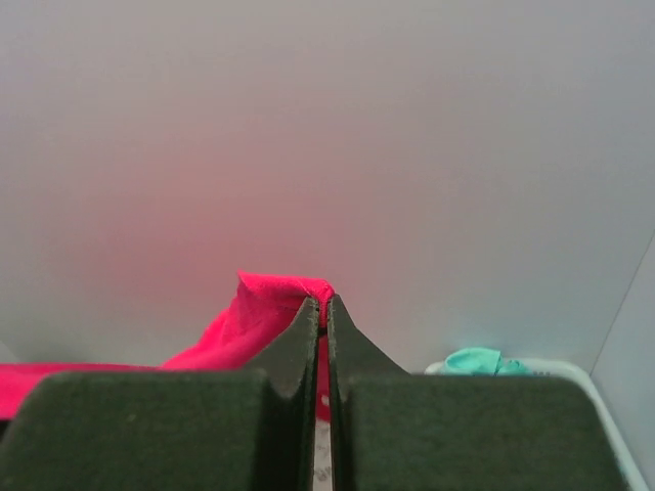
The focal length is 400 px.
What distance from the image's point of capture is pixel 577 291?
0.590 metres

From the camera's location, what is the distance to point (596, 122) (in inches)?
17.78

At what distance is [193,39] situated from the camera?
0.466 meters

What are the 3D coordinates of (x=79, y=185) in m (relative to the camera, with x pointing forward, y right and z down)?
(0.616, -0.384, -0.100)

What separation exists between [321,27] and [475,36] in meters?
0.164

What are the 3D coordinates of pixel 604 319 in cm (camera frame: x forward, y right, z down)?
(61.3, 42.6, 10.7)

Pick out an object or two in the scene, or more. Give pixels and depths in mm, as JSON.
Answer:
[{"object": "red cloth", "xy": [268, 299], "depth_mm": 160}]

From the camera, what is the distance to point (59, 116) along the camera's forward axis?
55.0cm

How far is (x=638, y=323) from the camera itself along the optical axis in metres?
0.549

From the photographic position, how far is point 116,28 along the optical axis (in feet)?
1.545

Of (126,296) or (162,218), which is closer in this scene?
(162,218)

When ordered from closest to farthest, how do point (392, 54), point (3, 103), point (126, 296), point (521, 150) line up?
point (392, 54) → point (521, 150) → point (3, 103) → point (126, 296)

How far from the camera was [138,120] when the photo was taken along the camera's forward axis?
1.762ft

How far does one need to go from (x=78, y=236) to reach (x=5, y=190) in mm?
126

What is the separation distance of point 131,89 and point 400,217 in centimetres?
39.3

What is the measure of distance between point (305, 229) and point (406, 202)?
154mm

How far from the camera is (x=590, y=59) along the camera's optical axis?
41.6cm

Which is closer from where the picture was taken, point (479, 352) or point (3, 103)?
point (3, 103)
